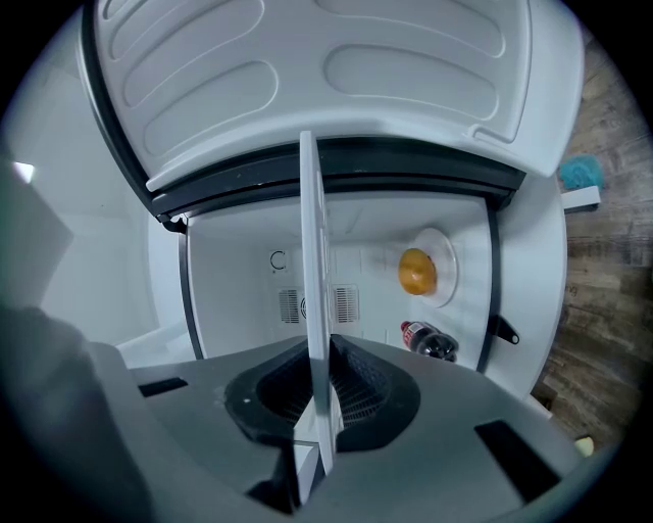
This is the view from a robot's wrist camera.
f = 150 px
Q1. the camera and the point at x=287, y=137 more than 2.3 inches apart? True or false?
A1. True

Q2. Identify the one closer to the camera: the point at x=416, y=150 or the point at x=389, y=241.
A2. The point at x=416, y=150

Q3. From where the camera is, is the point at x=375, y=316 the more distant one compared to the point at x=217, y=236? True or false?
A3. True

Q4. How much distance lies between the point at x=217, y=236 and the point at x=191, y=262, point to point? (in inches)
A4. Approx. 2.5 inches

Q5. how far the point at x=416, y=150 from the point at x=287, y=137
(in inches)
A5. Approx. 3.6 inches

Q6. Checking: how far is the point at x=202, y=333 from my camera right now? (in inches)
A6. Approx. 6.8 inches

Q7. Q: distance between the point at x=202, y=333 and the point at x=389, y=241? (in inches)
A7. Approx. 15.6 inches

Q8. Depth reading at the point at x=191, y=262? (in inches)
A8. Approx. 6.7 inches

